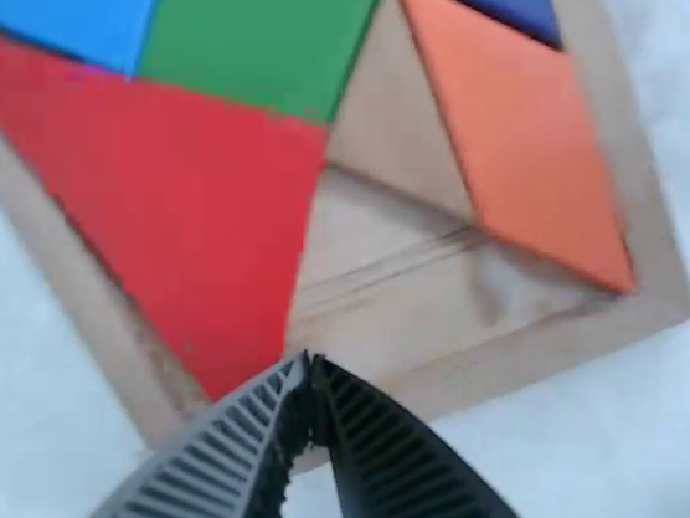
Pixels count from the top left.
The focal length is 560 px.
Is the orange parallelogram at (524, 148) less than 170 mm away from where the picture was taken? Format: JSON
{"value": true}

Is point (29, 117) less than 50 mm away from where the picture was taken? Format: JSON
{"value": false}

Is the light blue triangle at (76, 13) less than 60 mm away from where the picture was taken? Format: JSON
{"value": false}

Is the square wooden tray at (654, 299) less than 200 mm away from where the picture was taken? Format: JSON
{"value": true}

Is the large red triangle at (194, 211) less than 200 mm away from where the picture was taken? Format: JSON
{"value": true}

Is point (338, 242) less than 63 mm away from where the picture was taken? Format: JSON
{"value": false}

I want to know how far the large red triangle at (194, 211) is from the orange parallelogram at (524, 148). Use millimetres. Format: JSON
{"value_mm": 66}

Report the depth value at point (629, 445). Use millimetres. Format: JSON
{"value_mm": 129}

